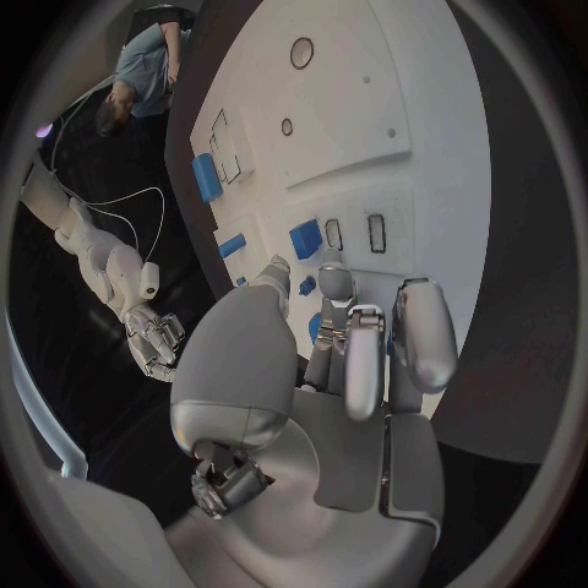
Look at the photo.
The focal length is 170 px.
Question: How far is point (385, 175) away from the small blue block at (304, 239) (millimeters)? A rough figure will do. Leave out the unit.
Answer: 70

Question: How far is point (303, 180) away from point (262, 254) (millimeters)? A rough figure will do. Leave out the unit.
Answer: 107

Question: How far is point (212, 158) away from point (310, 154) (millimeters)? A rough figure will do. Leave out the unit.
Answer: 176

Question: How far is point (338, 241) away from point (328, 141) (millimeters)? A rough figure will do. Leave out the unit.
Answer: 63

Question: Can you see whether point (385, 175) or point (262, 254) is farther from the camera?
Answer: point (262, 254)

Question: does the camera sit more than 210 mm from point (310, 154)
Yes or no?
Answer: no

